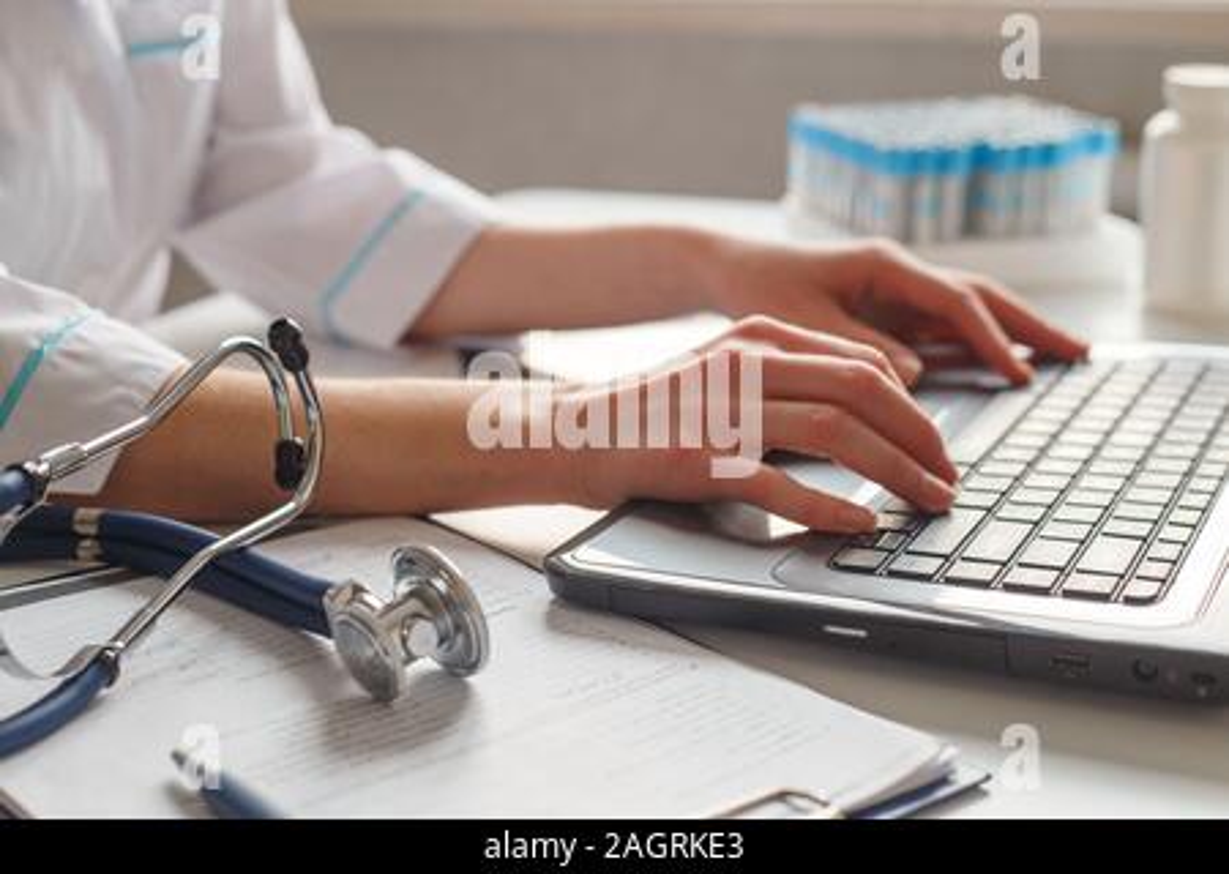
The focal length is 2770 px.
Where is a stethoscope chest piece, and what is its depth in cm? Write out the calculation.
Location: (408, 624)
Endpoints: (334, 643), (479, 604)
Apparent size = sqrt((479 - 334)^2 + (643 - 604)^2) = 150 px
Real size: about 5.0 cm
Depth = focal length * real size / apparent size = 2770 * 5.0 / 150 = 92.3 cm
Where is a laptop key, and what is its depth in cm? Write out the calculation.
Location: (946, 533)
Endpoints: (910, 550), (984, 514)
Apparent size = sqrt((984 - 910)^2 + (550 - 514)^2) = 82 px
Real size: about 3.0 cm
Depth = focal length * real size / apparent size = 2770 * 3.0 / 82 = 101.3 cm
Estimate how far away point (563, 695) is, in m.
0.927
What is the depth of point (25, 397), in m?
1.085
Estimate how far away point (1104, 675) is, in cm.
92.8
